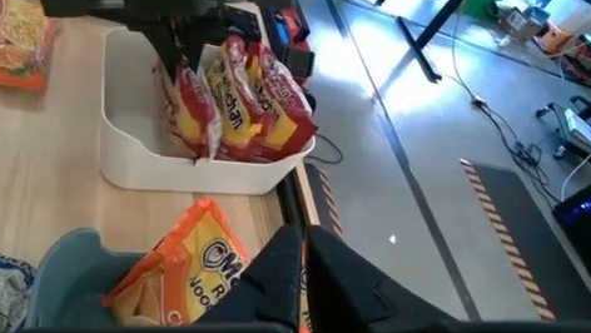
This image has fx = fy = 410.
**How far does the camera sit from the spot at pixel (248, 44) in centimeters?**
42 centimetres

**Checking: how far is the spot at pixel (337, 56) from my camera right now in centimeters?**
260 centimetres

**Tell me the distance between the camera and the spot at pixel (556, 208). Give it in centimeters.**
260 centimetres

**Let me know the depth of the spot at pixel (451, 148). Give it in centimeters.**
250 centimetres

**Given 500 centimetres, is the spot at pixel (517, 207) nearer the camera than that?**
Yes

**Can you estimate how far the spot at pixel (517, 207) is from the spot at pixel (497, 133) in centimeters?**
69 centimetres

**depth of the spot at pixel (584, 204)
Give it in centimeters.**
246 centimetres

